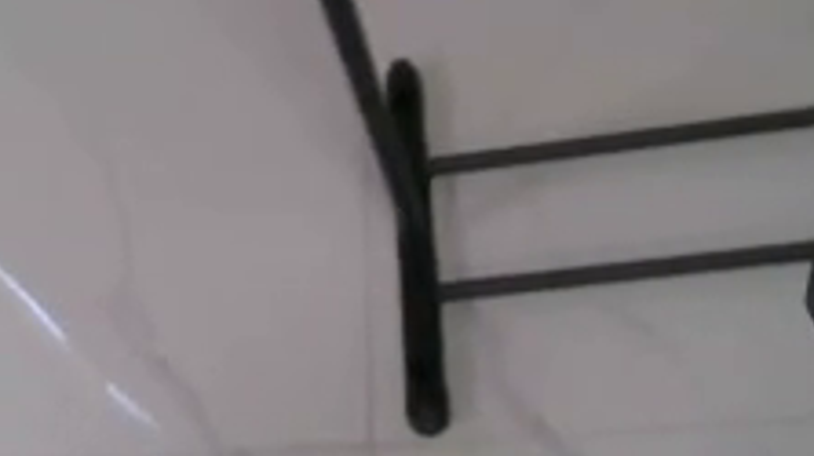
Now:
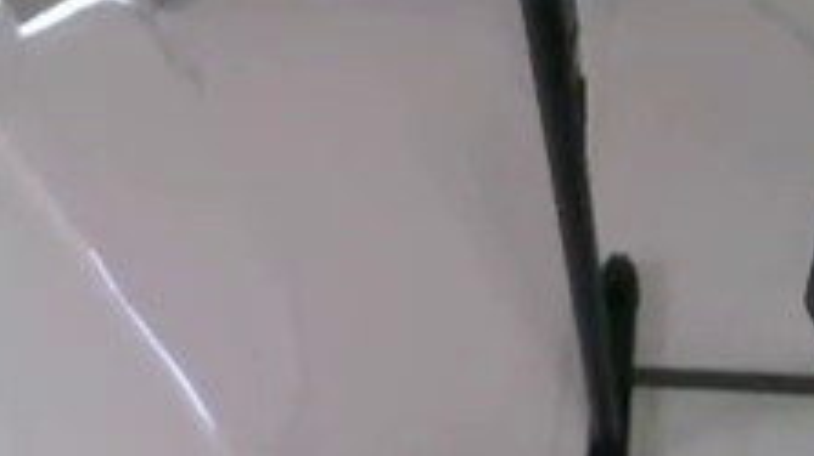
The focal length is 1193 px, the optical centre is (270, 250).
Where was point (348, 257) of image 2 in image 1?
[148, 110]
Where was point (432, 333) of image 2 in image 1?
[239, 166]
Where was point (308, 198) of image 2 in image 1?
[100, 62]
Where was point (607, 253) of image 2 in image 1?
[386, 63]
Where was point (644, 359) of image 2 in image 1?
[436, 151]
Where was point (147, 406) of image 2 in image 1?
out of view
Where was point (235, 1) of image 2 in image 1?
out of view
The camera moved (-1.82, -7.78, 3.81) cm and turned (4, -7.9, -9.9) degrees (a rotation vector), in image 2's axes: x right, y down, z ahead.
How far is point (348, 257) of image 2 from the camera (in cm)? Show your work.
Same point in image 1: (148, 110)
Lens distortion: small
Corrected for the turn = (148, 110) rotated by (-4, 7.9, 9.9) degrees = (331, 189)
Parallax in y = 189 − 257 = -68 px
Pixels from centre = 189 − 250 = -61 px
Depth = (focal length × move down − pixels from centre × move ahead) / parallax = (1193 × (-7.78) − (-61) × 3.81) / (-68) = (-9281.54 − (-232.41)) / (-68) = -9049.13 / (-68) = 133.1 cm
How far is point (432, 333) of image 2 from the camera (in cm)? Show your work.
Same point in image 1: (239, 166)
Lens distortion: small
Corrected for the turn = (239, 166) rotated by (-4, 7.9, 9.9) degrees = (411, 259)
Parallax in y = 259 − 333 = -74 px
Pixels from centre = 259 − 250 = 9 px
Depth = (focal length × move down − pixels from centre × move ahead) / parallax = (1193 × (-7.78) − 9 × 3.81) / (-74) = (-9281.54 − 34.29) / (-74) = -9315.83 / (-74) = 125.9 cm
